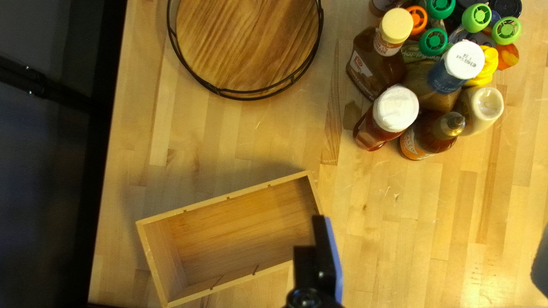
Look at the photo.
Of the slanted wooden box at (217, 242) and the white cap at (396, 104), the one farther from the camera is the slanted wooden box.
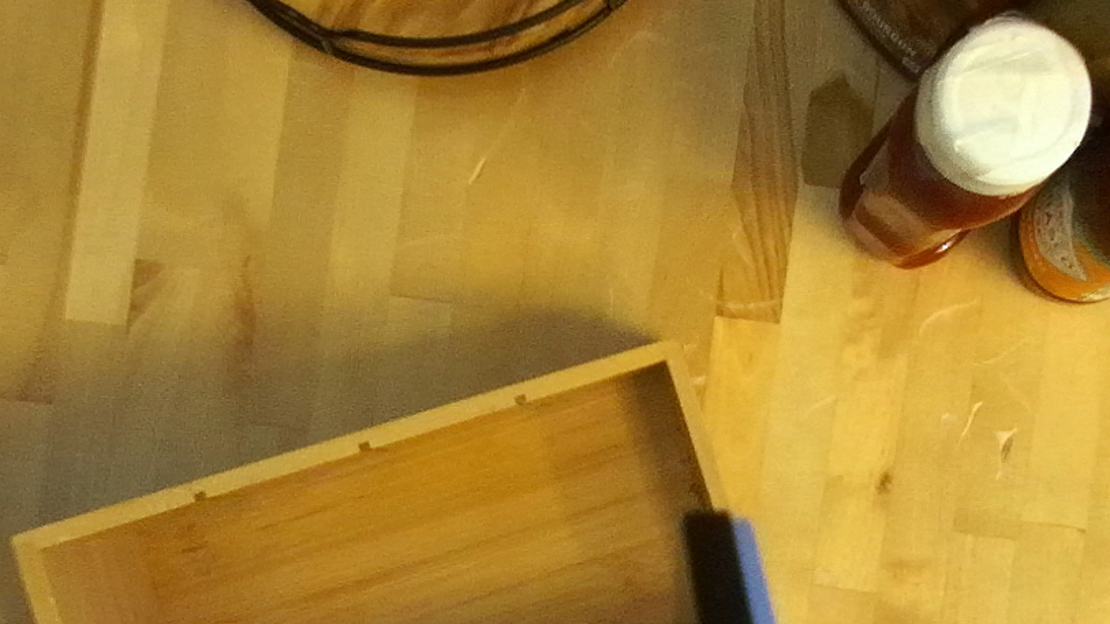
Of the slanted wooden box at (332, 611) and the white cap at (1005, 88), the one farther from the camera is the slanted wooden box.
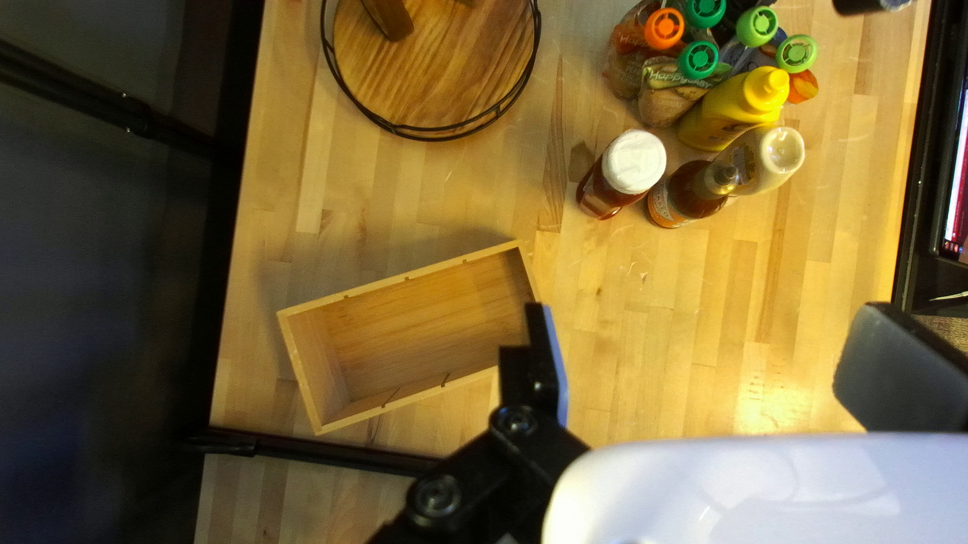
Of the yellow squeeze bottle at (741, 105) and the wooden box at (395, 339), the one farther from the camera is the wooden box.
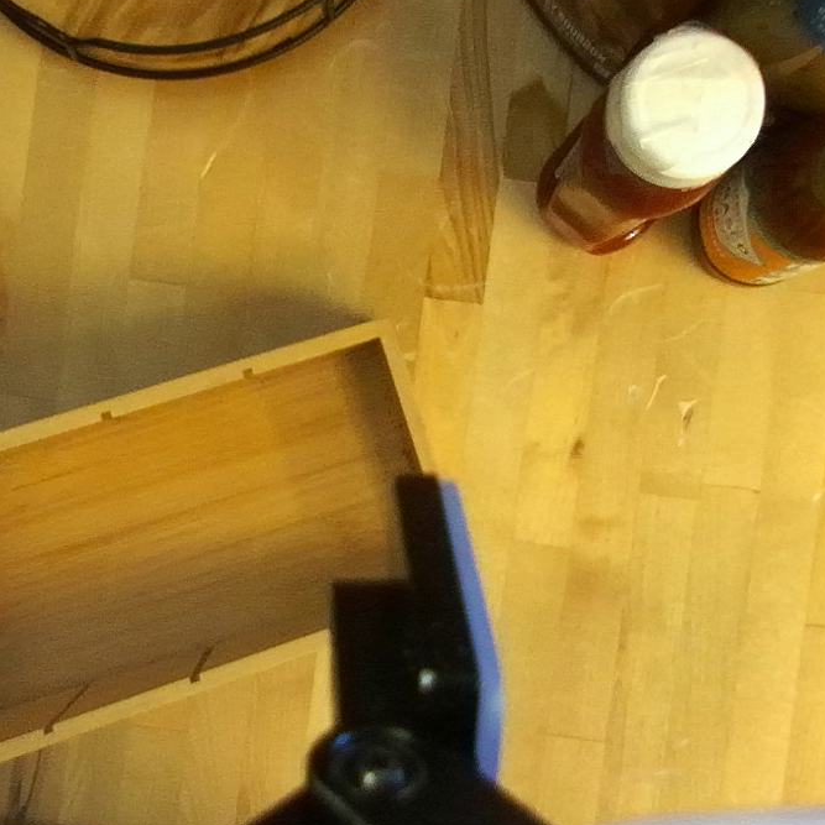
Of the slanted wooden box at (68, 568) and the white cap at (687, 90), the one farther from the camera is the slanted wooden box.
